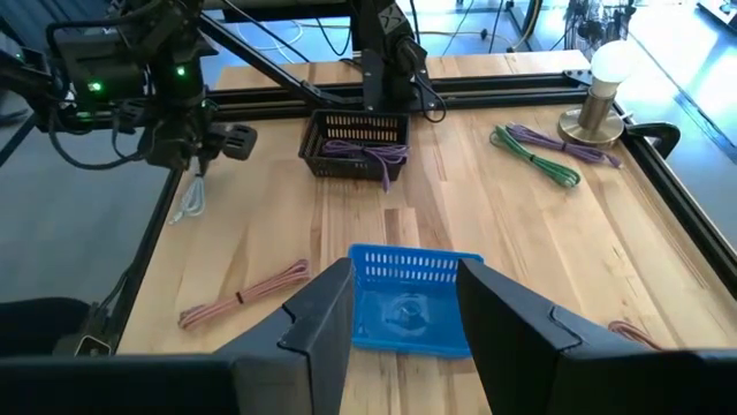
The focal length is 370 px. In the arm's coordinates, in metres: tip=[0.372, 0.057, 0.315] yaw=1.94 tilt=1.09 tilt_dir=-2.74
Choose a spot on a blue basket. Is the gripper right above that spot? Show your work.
Blue basket: pixel (405, 311)
Going straight down, the gripper lands: below the picture
Error right in the picture: about 0.004 m
Error up in the picture: about 0.145 m
Picture right, in the arm's axes = (cos(yaw), sin(yaw)) = (cos(1.94), sin(1.94)) = (-0.361, 0.933)
Picture up, in the arm's axes = (-sin(yaw), cos(yaw)) = (-0.933, -0.361)
Move = error right * picture right + error up * picture up = 0.004 * (-0.361, 0.933) + 0.145 * (-0.933, -0.361) = (-0.137, -0.049) m
Target = tip + move = (0.372, 0.057) + (-0.137, -0.049) = (0.235, 0.008) m
Length of the move = sqrt((-0.137)^2 + (-0.049)^2) = 0.145 m
Lined up (within 0.02 m)? 0.145 >= 0.02, so no
